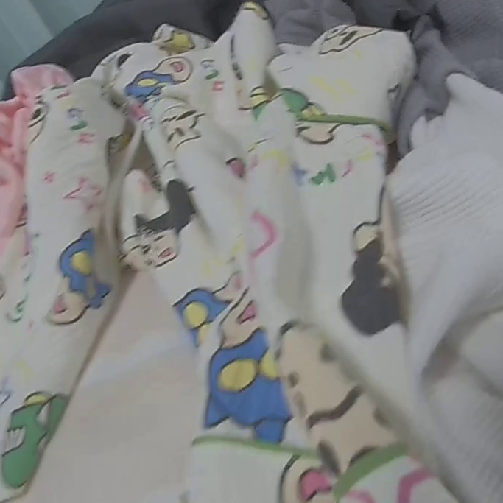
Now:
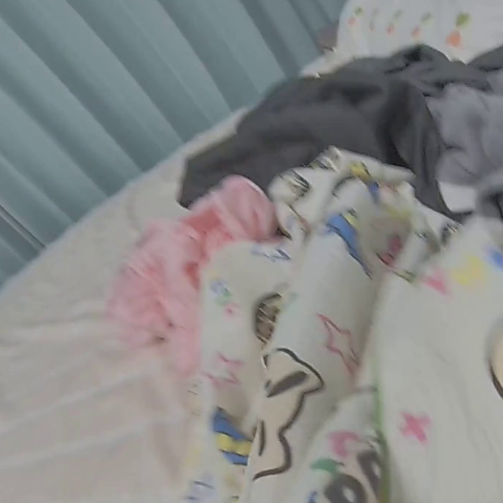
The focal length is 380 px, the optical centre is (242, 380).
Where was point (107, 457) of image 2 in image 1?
out of view
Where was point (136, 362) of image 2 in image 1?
out of view
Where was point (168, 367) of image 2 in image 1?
out of view
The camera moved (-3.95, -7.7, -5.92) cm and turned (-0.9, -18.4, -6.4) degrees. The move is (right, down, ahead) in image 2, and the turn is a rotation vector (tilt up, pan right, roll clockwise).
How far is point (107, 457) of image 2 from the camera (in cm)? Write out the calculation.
Same point in image 1: out of view, so can't triangulate
Estimated depth ~ 37.0 cm
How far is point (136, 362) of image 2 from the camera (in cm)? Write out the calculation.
Same point in image 1: out of view, so can't triangulate
Estimated depth ~ 43.6 cm
